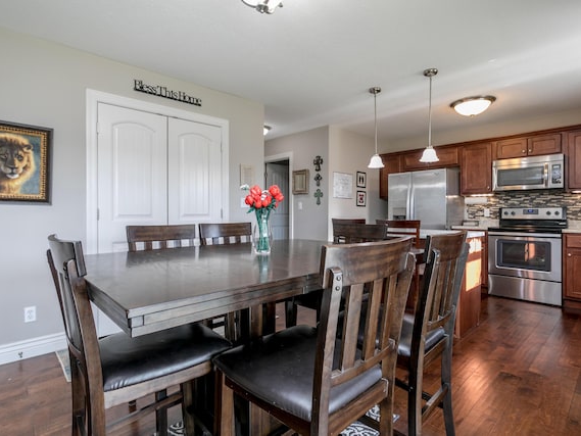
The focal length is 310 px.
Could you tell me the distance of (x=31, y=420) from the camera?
1641 millimetres

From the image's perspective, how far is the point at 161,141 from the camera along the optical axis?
311 cm

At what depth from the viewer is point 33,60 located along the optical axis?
2428 mm

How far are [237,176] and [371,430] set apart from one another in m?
2.82

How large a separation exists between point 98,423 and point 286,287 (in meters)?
0.69

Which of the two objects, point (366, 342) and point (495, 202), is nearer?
point (366, 342)

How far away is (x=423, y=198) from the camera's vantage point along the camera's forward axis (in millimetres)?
4673

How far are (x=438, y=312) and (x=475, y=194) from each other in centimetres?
392

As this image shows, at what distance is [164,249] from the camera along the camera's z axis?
2.01 meters

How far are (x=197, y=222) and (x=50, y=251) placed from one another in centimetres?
220

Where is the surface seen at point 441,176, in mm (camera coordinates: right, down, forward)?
(2168, -600, 4497)

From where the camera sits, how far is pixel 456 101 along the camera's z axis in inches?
144

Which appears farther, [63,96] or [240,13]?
[63,96]

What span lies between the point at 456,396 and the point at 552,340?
149 cm

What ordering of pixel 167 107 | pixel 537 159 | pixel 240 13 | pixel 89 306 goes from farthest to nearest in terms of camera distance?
1. pixel 537 159
2. pixel 167 107
3. pixel 240 13
4. pixel 89 306

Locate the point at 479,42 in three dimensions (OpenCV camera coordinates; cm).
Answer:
(150, -139, 249)

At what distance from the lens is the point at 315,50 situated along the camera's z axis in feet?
8.67

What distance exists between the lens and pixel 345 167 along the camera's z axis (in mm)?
4949

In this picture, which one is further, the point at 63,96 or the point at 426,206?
the point at 426,206

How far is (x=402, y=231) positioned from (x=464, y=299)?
85 centimetres

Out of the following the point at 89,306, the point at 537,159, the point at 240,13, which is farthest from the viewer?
the point at 537,159

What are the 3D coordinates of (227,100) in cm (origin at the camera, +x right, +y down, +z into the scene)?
(-72, -134, 359)

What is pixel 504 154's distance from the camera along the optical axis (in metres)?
4.25
